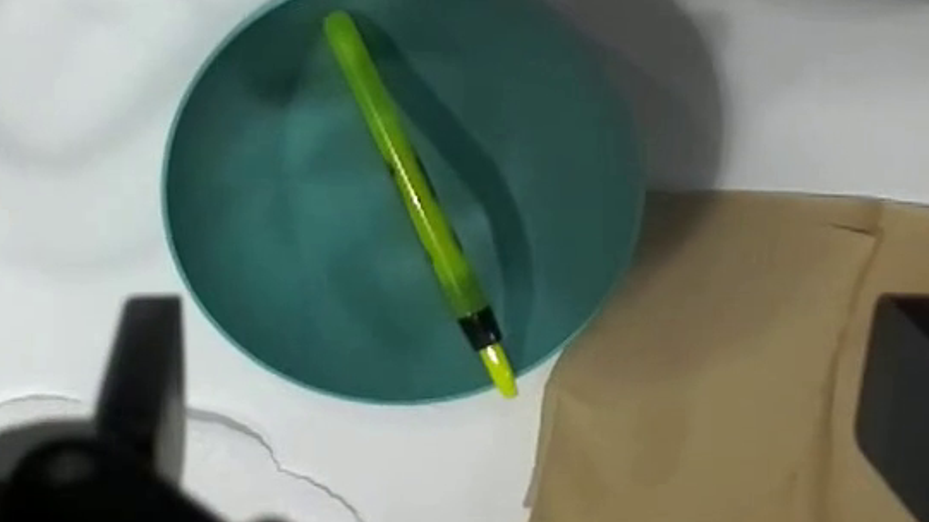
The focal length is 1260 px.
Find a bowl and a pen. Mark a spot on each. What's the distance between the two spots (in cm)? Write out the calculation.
Bowl: at (273, 213), depth ≈ 50.7 cm
Pen: at (409, 170), depth ≈ 47.2 cm
Offset in the image plane ≈ 5.4 cm
Depth offset = 50.7 - 47.2 = 3.5 cm
Distance = √(offset in the image plane² + depth offset²) = √(5.4² + 3.5²) = 6.4 cm
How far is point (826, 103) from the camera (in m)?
0.499
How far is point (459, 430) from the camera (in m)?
0.566
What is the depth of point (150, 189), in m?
0.511
